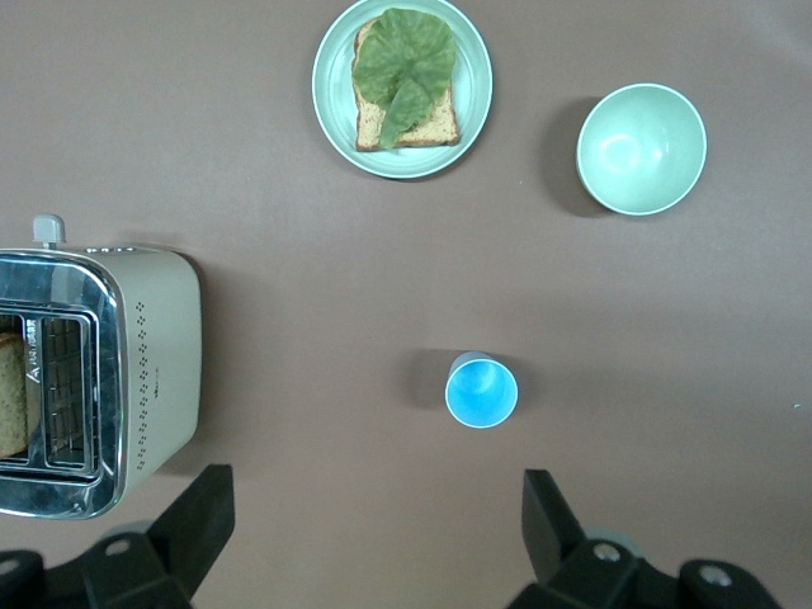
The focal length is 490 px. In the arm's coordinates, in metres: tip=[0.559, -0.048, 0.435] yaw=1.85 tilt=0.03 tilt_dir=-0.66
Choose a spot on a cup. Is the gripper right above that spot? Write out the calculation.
Cup: pixel (480, 387)
Spot straight below the gripper: (410, 323)
Gap right in the picture ≈ 0.084 m
Gap up in the picture ≈ -0.077 m
Picture right, in the arm's axes = (cos(yaw), sin(yaw)) = (cos(1.85), sin(1.85)) = (-0.276, 0.961)
Picture up, in the arm's axes = (-sin(yaw), cos(yaw)) = (-0.961, -0.276)
Move = gap right × picture right + gap up × picture up = 0.084 × (-0.276, 0.961) + (-0.077) × (-0.961, -0.276) = (0.051, 0.102) m
Goal = tip + move = (0.559, -0.048) + (0.051, 0.102) = (0.610, 0.054) m
Length of the move = √(0.051² + 0.102²) = 0.114 m
Lined up (within 0.02 m)? 0.114 ≥ 0.02, so no
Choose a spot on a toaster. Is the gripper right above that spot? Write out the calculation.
Toaster: pixel (105, 317)
Spot straight below the gripper: (410, 323)
Gap right in the picture ≈ -0.264 m
Gap up in the picture ≈ 0.033 m
Picture right, in the arm's axes = (cos(yaw), sin(yaw)) = (cos(1.85), sin(1.85)) = (-0.276, 0.961)
Picture up, in the arm's axes = (-sin(yaw), cos(yaw)) = (-0.961, -0.276)
Move = gap right × picture right + gap up × picture up = -0.264 × (-0.276, 0.961) + 0.033 × (-0.961, -0.276) = (0.041, -0.263) m
Goal = tip + move = (0.559, -0.048) + (0.041, -0.263) = (0.600, -0.311) m
Length of the move = √(0.041² + (-0.263)²) = 0.266 m
Lined up (within 0.02 m)? 0.266 ≥ 0.02, so no
